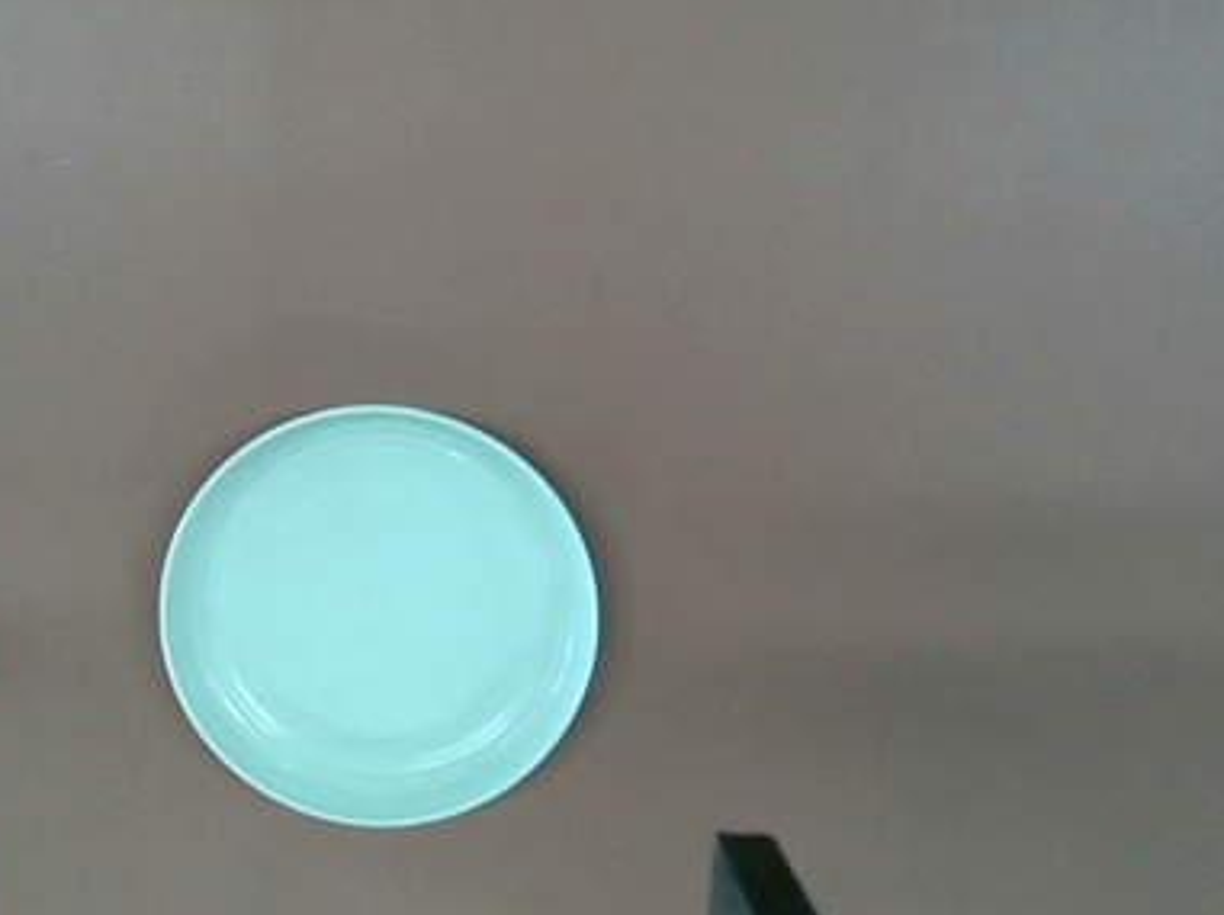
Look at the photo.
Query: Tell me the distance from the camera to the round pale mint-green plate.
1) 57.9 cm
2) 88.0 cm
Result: 1
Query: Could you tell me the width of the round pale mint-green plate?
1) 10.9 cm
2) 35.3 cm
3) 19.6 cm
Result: 3
